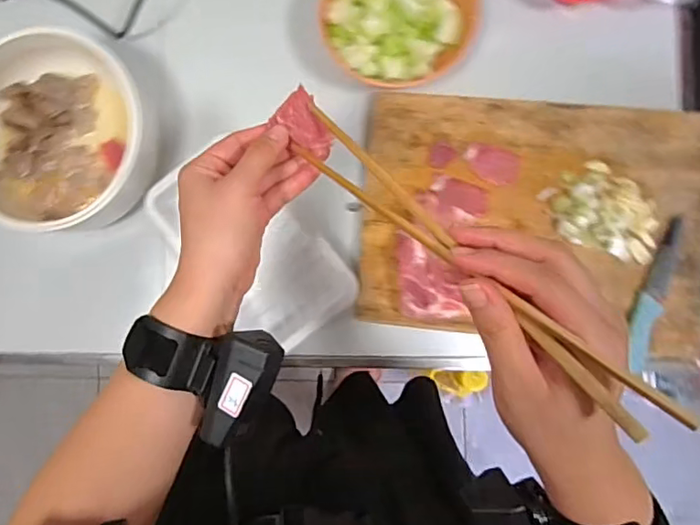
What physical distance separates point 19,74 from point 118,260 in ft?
1.018

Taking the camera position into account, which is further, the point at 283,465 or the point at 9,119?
the point at 9,119

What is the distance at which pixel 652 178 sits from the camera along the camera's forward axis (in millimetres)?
588

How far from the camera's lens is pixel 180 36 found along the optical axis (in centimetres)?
57.7

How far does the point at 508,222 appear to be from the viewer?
572mm

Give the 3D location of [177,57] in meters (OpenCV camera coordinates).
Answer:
(-0.195, -0.231, 0.573)

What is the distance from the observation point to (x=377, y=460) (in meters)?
0.459

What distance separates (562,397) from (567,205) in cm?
33.0

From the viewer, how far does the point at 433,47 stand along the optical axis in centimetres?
54.7

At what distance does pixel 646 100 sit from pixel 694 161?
0.266 feet

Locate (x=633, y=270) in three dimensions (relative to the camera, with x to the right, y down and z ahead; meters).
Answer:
(0.265, 0.006, 0.586)

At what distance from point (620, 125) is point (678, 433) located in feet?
3.306

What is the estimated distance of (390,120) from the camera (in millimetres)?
570

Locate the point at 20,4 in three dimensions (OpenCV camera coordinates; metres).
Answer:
(-0.382, -0.301, 0.558)

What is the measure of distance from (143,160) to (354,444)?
0.352 m

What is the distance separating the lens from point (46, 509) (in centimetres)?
30.0

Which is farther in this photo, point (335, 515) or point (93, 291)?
point (93, 291)

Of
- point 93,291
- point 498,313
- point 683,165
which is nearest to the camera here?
point 498,313

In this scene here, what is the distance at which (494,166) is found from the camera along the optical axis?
1.876ft

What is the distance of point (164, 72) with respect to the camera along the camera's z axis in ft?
1.853

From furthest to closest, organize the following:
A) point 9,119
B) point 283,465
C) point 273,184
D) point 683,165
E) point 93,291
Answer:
point 93,291
point 683,165
point 9,119
point 283,465
point 273,184

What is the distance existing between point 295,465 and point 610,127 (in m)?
0.439

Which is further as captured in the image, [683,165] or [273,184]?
[683,165]
